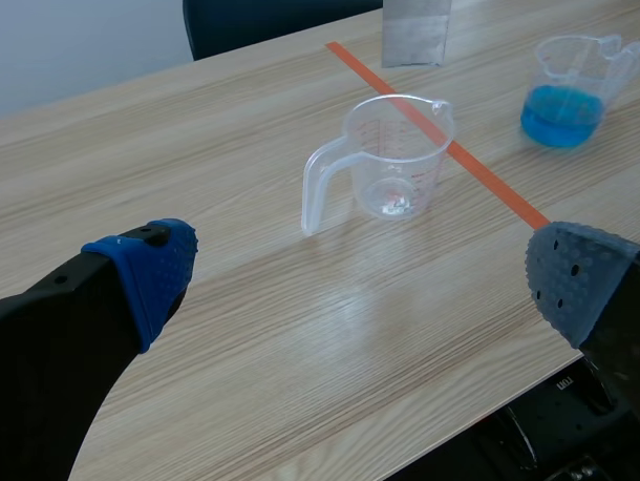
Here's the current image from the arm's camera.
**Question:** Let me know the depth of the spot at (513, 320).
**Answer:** 32.5 cm

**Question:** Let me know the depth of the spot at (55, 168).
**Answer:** 47.9 cm

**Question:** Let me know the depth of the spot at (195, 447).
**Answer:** 28.0 cm

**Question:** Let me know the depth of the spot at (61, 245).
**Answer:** 40.4 cm

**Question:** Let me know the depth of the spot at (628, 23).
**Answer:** 62.3 cm

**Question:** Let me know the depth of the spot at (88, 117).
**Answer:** 54.4 cm

